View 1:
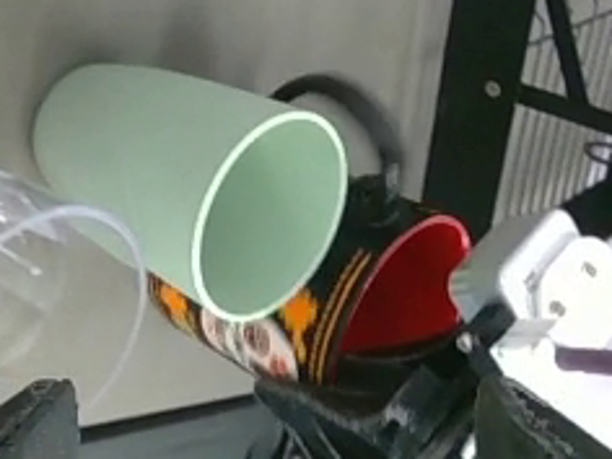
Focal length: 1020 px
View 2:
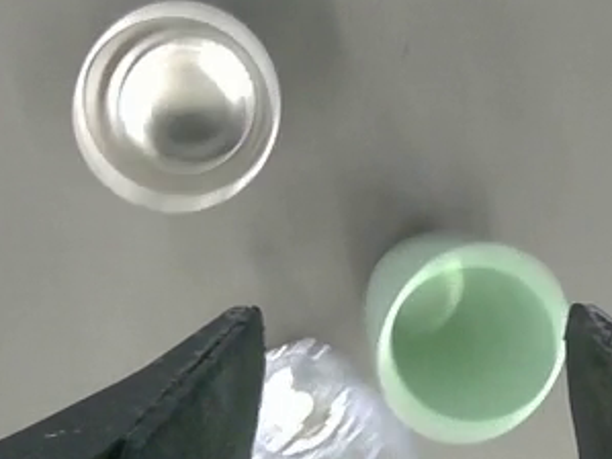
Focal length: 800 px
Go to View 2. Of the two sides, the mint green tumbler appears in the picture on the right.
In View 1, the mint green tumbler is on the left.
